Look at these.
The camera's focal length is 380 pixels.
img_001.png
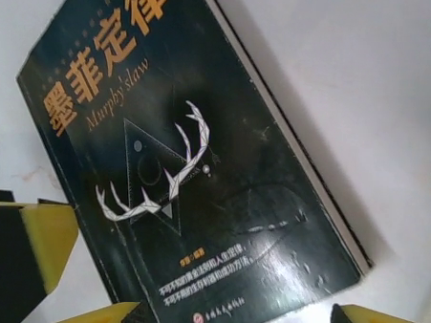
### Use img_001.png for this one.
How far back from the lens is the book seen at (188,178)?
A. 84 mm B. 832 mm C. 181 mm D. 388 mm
C

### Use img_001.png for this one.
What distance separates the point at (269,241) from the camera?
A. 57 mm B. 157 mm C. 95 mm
B

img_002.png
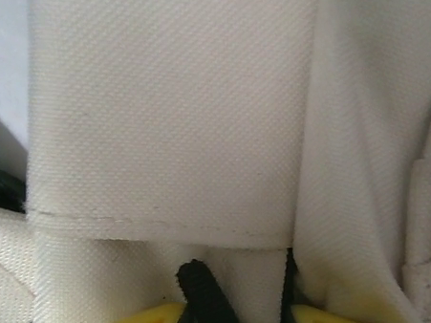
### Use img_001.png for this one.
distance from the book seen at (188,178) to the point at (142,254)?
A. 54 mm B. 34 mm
A

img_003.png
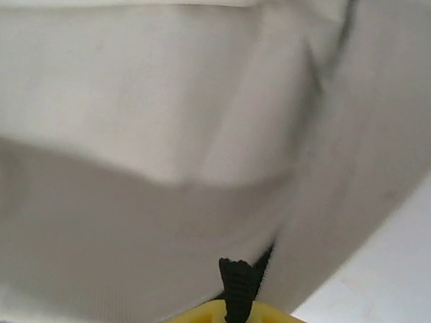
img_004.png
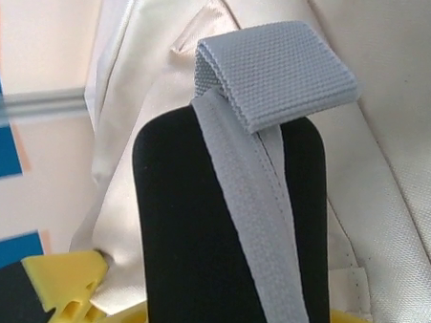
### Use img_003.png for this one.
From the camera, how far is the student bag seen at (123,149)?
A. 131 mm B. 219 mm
B

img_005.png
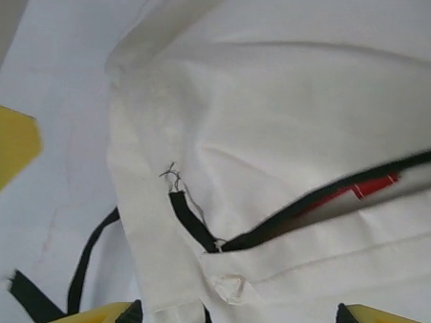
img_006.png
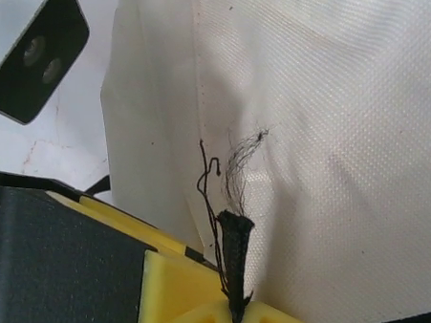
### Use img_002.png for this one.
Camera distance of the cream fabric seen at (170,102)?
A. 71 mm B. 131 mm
A

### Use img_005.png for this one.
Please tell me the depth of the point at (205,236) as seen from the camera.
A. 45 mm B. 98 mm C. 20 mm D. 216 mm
D

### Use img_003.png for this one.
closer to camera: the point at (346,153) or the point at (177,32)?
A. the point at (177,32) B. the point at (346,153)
B

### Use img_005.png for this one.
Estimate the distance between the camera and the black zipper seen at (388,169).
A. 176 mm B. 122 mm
A

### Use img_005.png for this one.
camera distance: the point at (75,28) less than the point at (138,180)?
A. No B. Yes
A

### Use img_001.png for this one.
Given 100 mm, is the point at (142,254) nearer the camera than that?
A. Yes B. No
B

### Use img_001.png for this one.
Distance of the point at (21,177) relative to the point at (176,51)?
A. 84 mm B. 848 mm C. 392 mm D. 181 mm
D

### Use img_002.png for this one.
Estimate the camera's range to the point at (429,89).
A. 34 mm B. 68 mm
B

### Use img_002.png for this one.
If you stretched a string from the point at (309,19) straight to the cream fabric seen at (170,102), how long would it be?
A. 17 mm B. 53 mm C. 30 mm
C

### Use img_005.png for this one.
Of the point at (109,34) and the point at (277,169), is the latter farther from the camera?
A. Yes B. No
B

